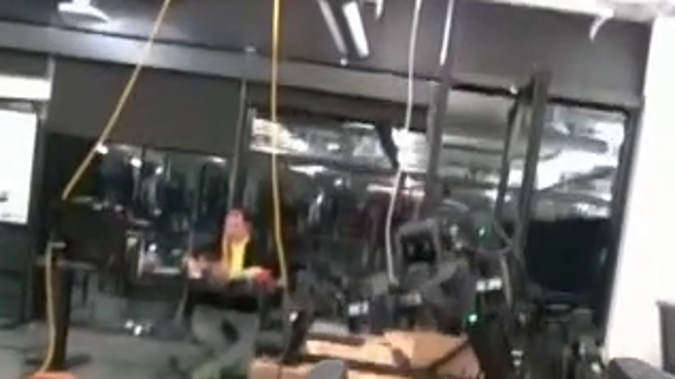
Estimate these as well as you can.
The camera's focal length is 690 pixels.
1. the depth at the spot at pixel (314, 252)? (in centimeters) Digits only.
494
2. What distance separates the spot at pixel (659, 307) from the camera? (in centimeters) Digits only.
326
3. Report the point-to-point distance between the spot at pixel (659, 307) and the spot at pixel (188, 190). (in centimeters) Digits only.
320
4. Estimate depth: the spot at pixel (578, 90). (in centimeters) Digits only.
505
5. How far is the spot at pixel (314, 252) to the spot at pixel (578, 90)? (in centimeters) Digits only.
227
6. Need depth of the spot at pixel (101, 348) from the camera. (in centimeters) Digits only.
483
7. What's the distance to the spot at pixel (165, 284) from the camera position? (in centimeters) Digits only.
490
